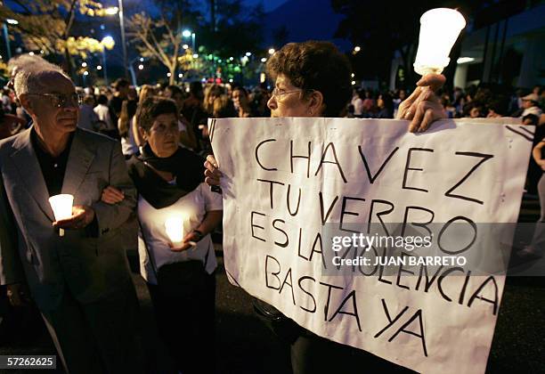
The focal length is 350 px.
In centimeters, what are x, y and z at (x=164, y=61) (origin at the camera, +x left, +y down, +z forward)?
(839, -970, 2734)

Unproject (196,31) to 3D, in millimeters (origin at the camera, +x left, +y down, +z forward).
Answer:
(6219, -12694, 28797)

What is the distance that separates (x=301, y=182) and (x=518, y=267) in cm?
392

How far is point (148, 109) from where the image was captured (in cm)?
226

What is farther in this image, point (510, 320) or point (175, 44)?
point (175, 44)

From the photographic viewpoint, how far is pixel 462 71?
37594mm

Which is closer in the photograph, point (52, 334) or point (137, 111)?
point (52, 334)

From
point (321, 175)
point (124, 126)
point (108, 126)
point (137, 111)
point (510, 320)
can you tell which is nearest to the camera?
point (321, 175)

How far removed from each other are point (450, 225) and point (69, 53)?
1410 centimetres

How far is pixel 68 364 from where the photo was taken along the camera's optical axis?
6.63 ft

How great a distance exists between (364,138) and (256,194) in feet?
1.83

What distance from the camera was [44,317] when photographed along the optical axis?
2.01m

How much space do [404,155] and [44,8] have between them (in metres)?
14.2

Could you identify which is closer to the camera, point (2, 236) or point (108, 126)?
point (2, 236)

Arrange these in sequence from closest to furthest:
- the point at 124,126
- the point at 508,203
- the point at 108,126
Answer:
the point at 508,203
the point at 124,126
the point at 108,126

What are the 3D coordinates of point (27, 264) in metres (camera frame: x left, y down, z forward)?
(1.37, 0.43, 1.96)

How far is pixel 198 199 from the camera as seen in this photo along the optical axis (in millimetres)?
2213

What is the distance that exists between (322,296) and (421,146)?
0.67 metres

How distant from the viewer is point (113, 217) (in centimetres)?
198

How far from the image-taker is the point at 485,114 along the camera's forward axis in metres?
6.32

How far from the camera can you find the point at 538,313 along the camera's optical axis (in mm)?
3250

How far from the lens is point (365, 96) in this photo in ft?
45.7

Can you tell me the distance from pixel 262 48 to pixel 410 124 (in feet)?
133
